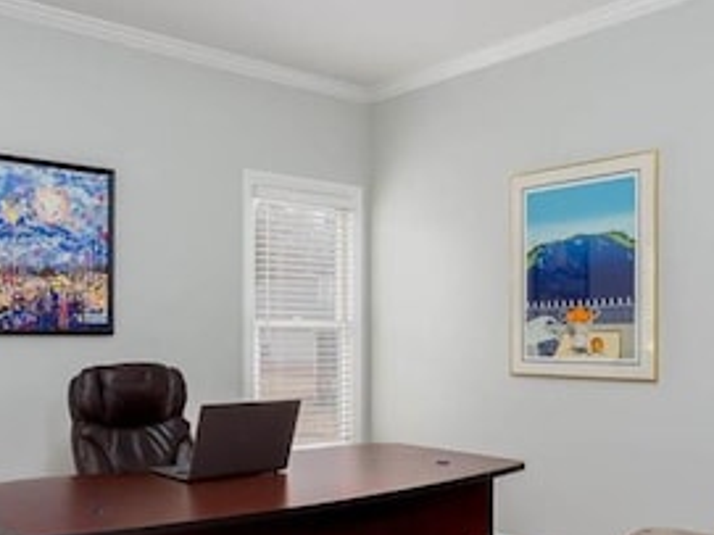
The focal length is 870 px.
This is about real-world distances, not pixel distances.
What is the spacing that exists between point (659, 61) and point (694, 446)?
1.67m

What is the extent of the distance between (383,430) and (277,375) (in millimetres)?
755

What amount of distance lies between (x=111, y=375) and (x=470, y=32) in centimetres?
240

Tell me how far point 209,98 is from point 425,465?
2442 millimetres

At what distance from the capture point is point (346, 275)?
17.2ft

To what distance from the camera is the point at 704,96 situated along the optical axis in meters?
3.76

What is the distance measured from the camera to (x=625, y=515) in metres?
3.87

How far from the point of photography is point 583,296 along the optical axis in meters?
4.12

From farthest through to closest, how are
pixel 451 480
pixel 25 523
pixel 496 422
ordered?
pixel 496 422
pixel 451 480
pixel 25 523

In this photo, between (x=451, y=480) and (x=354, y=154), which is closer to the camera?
(x=451, y=480)

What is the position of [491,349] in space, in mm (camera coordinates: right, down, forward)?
(700, 435, 4528)

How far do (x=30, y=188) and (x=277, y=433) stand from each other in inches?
74.0

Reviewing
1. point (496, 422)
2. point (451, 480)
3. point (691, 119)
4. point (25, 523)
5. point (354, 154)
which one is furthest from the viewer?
point (354, 154)

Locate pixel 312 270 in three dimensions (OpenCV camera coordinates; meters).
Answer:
(-0.26, 0.03, 5.08)

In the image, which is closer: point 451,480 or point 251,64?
point 451,480

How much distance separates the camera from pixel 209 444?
264 centimetres

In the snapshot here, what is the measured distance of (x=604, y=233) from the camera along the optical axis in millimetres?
4053

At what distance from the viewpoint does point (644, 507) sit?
3.80 meters

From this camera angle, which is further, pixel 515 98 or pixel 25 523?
pixel 515 98

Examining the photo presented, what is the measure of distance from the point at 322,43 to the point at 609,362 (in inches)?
83.7

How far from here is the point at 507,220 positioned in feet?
14.7

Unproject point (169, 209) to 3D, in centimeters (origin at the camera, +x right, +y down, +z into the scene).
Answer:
(-94, -28, 446)

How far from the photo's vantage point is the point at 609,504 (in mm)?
3933
